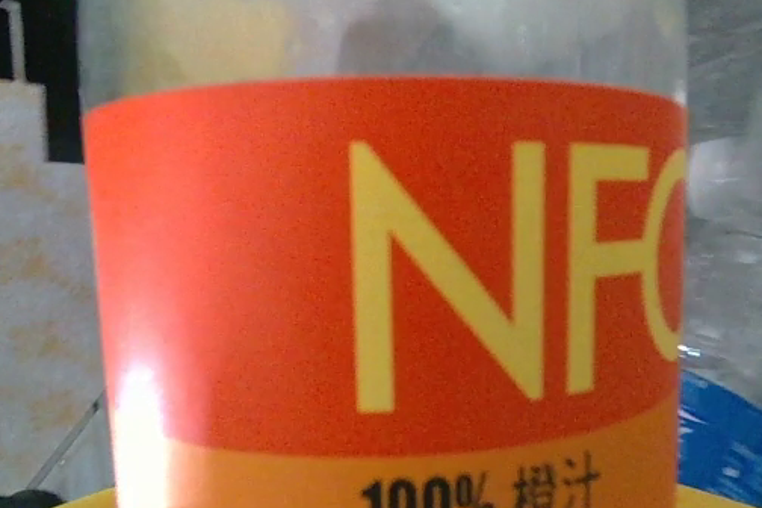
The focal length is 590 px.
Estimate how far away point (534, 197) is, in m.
0.05
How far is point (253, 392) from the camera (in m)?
0.05
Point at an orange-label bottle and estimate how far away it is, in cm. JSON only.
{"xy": [390, 295], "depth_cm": 4.7}
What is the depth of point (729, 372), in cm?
22.7
